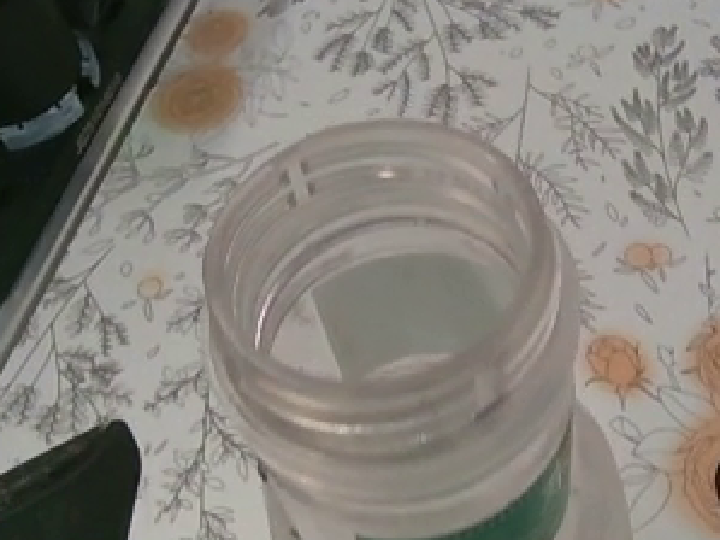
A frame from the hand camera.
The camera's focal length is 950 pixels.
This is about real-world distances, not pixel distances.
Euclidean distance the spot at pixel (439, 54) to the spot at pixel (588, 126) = 7.6 cm
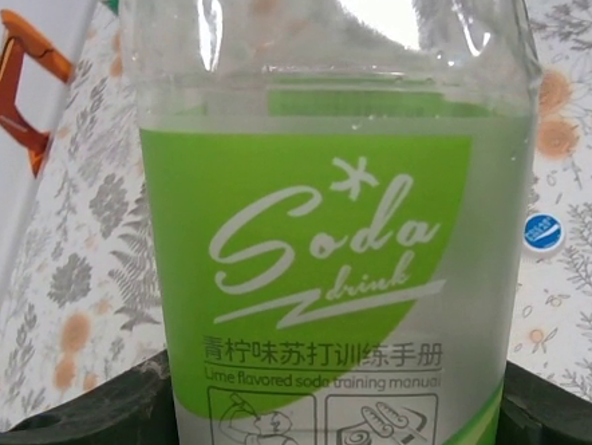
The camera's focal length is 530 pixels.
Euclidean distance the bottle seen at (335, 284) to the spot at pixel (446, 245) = 1.5 cm
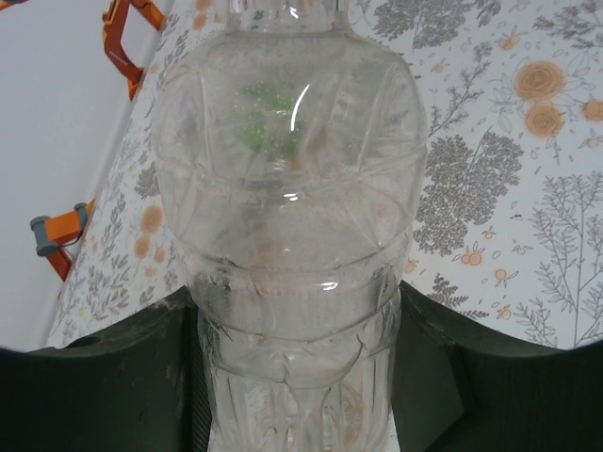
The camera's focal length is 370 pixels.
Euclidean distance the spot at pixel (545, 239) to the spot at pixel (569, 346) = 8.7 cm
